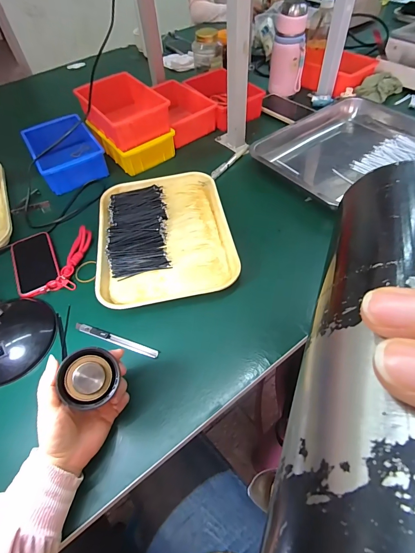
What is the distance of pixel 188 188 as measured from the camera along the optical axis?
63.5 cm

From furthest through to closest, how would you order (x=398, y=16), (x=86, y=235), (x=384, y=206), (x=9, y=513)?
(x=398, y=16) → (x=86, y=235) → (x=9, y=513) → (x=384, y=206)

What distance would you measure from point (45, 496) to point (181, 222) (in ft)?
1.431

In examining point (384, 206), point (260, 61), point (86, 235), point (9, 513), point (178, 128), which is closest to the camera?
point (384, 206)

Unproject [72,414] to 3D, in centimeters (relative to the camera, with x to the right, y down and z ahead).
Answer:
(-14.3, 14.7, 32.7)

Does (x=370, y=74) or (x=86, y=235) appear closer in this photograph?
(x=86, y=235)

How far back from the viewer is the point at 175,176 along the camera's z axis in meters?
0.645

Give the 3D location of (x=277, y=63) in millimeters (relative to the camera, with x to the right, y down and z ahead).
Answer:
(178, -540, 779)

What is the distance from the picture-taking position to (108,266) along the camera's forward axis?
1.703 ft

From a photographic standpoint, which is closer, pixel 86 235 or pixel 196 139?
pixel 86 235

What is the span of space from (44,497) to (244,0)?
0.731 meters

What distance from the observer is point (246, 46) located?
0.564m

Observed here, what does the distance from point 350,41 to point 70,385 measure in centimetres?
135.5

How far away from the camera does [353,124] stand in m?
0.756

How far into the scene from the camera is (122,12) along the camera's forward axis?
1.036 m

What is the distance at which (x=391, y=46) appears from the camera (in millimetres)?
837

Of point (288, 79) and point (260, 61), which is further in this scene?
point (260, 61)

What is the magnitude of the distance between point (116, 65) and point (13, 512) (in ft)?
4.326

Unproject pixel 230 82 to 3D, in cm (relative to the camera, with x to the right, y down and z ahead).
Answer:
(4.7, -38.5, 61.0)

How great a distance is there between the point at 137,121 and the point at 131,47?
74.1 centimetres

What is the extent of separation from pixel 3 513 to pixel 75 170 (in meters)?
0.576

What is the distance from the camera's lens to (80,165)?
2.113ft

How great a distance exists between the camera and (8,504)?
0.286 meters
